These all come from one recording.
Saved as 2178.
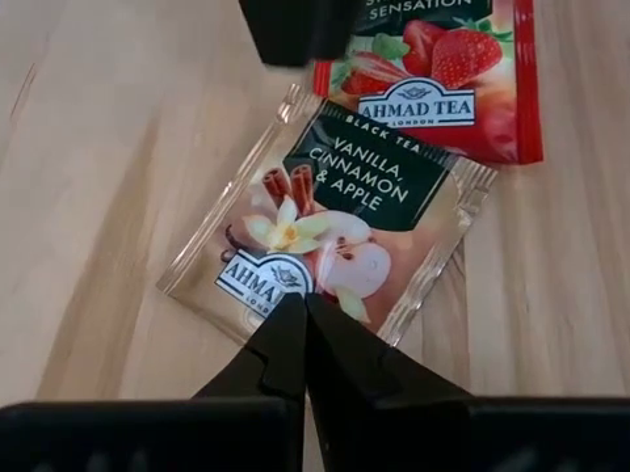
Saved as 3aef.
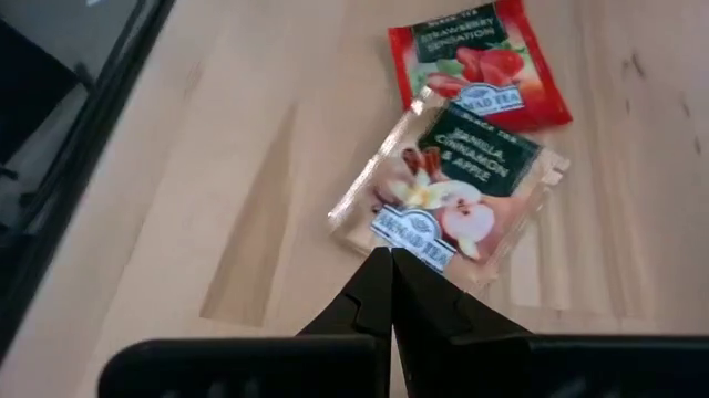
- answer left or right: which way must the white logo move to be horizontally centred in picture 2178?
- Left
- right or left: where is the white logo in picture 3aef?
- Right
